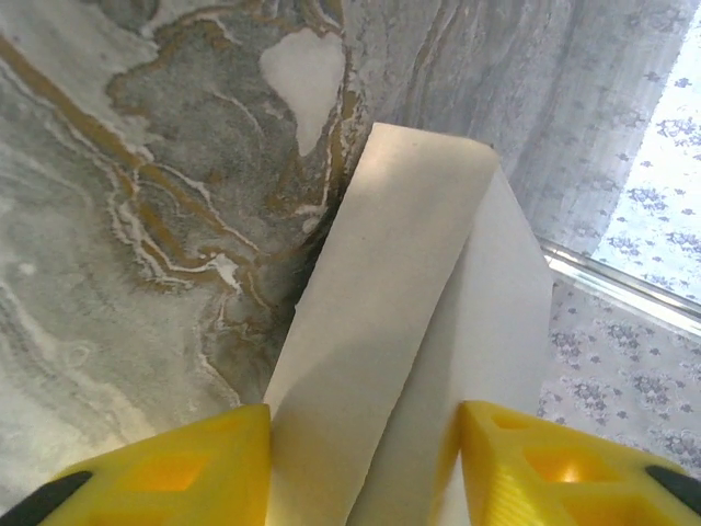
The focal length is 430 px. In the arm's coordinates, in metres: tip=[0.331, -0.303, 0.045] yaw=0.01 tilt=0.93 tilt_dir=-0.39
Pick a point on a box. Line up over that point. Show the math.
Box: at (405, 318)
Spot straight below the gripper: (361, 425)
Error right in the image ≈ 0.012 m
Error up in the image ≈ 0.026 m
Image right, in the arm's axes = (cos(yaw), sin(yaw)) = (cos(0.01), sin(0.01)) = (1.000, 0.010)
Image up, in the arm's axes = (-sin(yaw), cos(yaw)) = (-0.010, 1.000)
Move = error right × image right + error up × image up = 0.012 × (1.000, 0.010) + 0.026 × (-0.010, 1.000) = (0.012, 0.026) m
New position = tip + move = (0.331, -0.303) + (0.012, 0.026) = (0.343, -0.277) m
Distance to move = √(0.012² + 0.026²) = 0.029 m
Lined up to begin with (within 0.02 m)? 0.029 ≥ 0.02, so no
